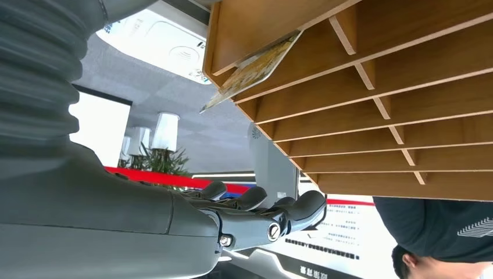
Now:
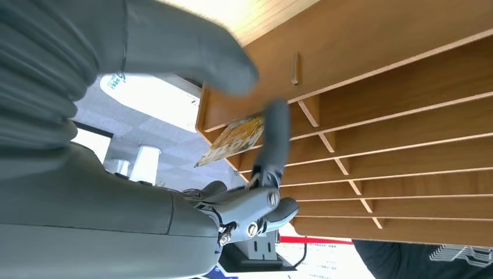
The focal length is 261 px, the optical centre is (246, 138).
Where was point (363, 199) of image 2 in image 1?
[405, 150]
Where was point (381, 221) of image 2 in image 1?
[424, 175]
